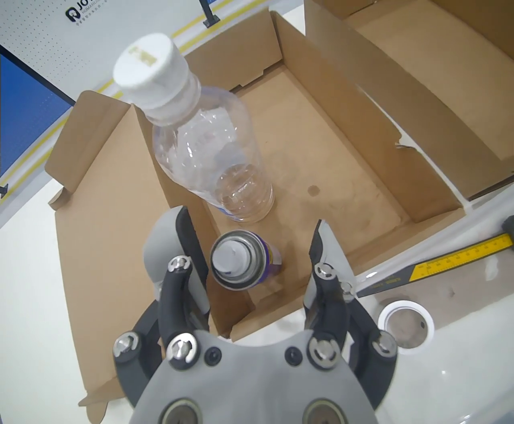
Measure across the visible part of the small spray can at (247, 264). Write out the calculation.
Physical span ≈ 4.0 cm
Edge pixels: (230, 231), (257, 284)
Apparent span = sqrt((257 - 230)^2 + (284 - 231)^2) = 59 px
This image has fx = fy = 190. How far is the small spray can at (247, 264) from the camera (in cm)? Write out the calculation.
Distance = focal length * physical span / apparent span = 190 * 4.0 / 59 = 12.9 cm
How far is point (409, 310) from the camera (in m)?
0.178
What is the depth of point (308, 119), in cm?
25.1
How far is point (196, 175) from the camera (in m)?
0.117
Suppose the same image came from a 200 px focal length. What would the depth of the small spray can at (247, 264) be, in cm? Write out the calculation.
Distance = focal length * physical span / apparent span = 200 * 4.0 / 59 = 13.6 cm
